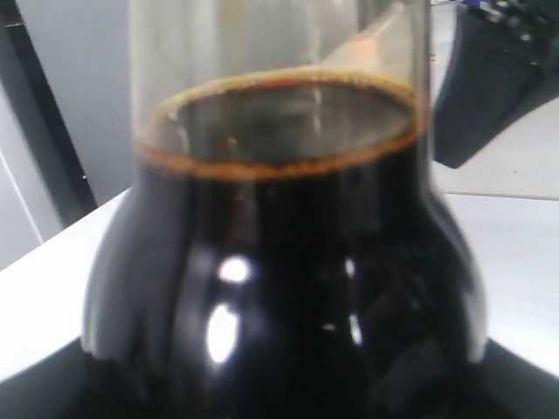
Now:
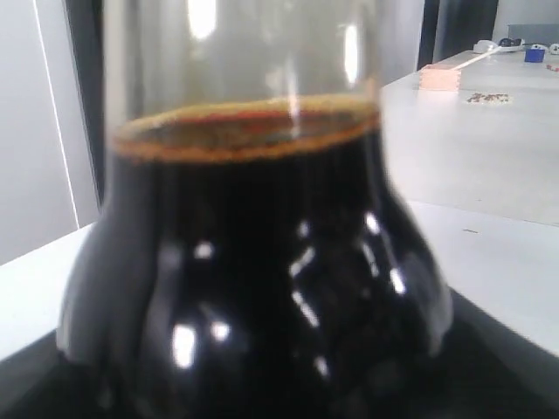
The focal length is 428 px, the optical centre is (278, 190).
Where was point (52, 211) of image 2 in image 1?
[12, 236]
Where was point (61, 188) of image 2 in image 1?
[16, 213]
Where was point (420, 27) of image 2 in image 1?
out of view
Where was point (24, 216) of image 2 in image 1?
out of view
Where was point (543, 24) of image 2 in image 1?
out of view
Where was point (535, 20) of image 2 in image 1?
out of view
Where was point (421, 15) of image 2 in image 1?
out of view
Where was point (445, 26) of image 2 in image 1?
out of view
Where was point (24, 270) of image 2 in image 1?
out of view
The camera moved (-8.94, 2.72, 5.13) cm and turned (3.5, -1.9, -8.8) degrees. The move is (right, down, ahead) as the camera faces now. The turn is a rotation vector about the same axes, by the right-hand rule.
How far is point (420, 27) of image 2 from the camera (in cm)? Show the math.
Match in image 1: out of view, so can't triangulate
Depth ≈ 278.1 cm
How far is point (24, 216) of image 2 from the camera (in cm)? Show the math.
Match in image 1: out of view, so can't triangulate
Depth ≈ 87.6 cm
